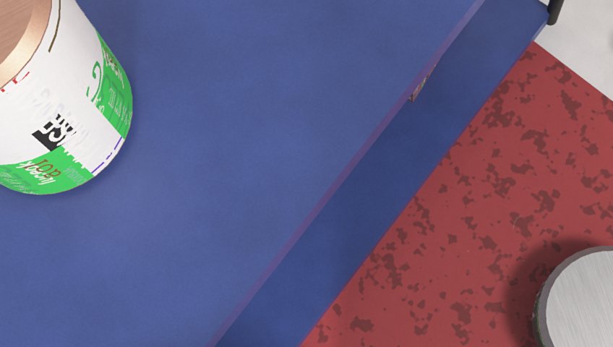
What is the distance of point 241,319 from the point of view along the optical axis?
58.8 cm

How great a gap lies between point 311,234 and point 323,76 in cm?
20.1

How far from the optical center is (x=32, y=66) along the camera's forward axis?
315 millimetres

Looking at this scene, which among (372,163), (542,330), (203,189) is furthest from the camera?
(372,163)

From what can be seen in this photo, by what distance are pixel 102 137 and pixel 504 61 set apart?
12.52 inches

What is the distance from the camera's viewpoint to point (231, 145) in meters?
0.41

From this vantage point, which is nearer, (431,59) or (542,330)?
(431,59)

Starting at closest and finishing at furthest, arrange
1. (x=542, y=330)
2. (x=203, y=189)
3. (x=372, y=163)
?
(x=203, y=189) → (x=542, y=330) → (x=372, y=163)

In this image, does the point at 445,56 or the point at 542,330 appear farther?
the point at 445,56

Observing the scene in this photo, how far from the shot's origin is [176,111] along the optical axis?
41.7 cm

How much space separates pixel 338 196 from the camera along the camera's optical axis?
604 mm

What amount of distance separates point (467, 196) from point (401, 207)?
4.5cm

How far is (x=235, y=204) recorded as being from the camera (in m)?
0.40

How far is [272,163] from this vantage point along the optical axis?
40.6 centimetres

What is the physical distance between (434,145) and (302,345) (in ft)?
0.49

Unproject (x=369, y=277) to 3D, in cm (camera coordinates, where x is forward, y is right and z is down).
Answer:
(60.1, 3.9, 6.5)

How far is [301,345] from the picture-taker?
0.59 meters

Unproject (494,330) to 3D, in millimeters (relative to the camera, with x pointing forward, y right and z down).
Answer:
(584, 114, 95)

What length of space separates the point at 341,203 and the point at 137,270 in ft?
0.74

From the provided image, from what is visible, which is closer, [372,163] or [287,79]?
[287,79]

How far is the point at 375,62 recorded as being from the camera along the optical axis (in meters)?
0.41

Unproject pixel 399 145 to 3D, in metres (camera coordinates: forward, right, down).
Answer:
(0.610, 0.059, -0.018)

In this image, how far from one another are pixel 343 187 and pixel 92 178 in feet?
0.74
